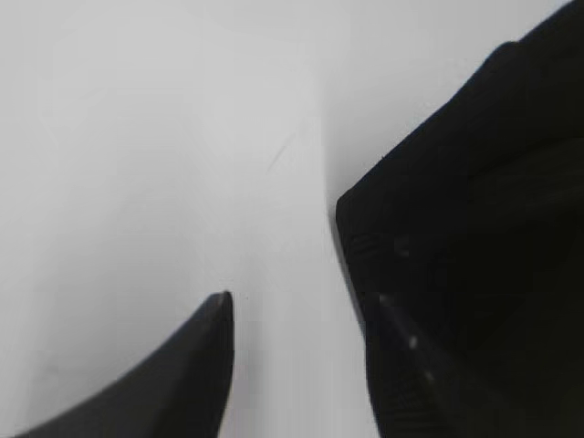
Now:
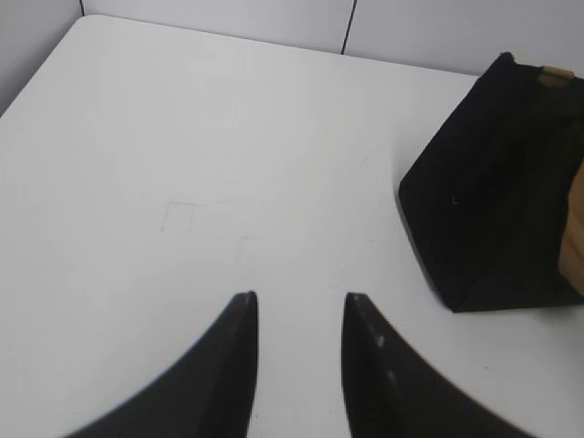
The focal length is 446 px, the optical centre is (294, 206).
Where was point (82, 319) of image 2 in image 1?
out of view
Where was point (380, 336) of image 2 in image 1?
on the gripper
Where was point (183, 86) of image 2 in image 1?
out of view
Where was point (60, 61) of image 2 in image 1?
out of view
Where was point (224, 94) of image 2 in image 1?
out of view
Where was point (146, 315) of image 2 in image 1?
out of view
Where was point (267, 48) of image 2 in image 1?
out of view
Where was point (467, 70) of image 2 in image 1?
out of view
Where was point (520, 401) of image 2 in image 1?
out of view
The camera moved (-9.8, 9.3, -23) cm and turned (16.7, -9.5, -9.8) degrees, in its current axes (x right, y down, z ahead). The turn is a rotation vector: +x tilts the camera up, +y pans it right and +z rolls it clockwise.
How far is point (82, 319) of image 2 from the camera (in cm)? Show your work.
In image 1: out of view, so can't triangulate
Estimated depth ≈ 36.7 cm
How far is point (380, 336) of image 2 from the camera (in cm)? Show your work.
In image 1: it moves with the camera, so can't triangulate
Estimated depth ≈ 9.3 cm
